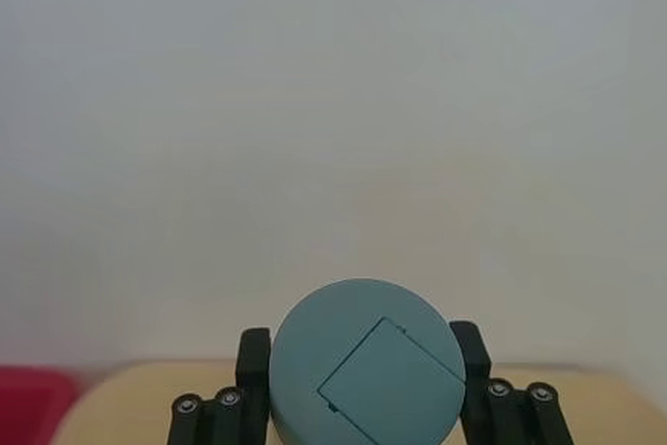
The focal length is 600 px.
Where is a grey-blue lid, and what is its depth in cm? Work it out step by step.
Position in the image: (364, 369)
Opposite edges: (270, 376), (465, 376)
Span in the image = 465 - 270 = 195 px
Actual span ~ 4.8 cm
Depth = focal length * actual span / span in the image = 600 * 4.8 / 195 = 14.8 cm
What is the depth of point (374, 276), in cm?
33.7
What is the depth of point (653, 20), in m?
0.25
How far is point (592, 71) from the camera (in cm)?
26.5
